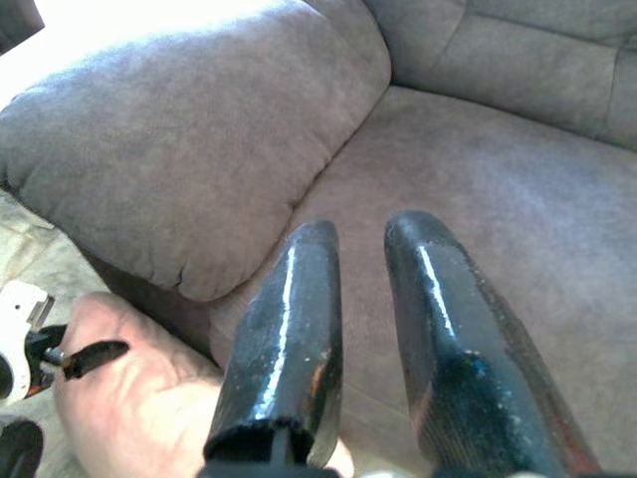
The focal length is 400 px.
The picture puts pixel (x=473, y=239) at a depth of 44 cm.
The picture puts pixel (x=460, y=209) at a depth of 47 cm.
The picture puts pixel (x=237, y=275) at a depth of 38 cm.
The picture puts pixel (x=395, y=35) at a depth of 64 cm.
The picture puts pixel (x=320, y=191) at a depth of 48 cm.
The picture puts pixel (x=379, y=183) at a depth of 49 cm.
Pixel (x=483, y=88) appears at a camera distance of 64 cm.
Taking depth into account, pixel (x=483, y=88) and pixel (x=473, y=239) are 32 cm apart.
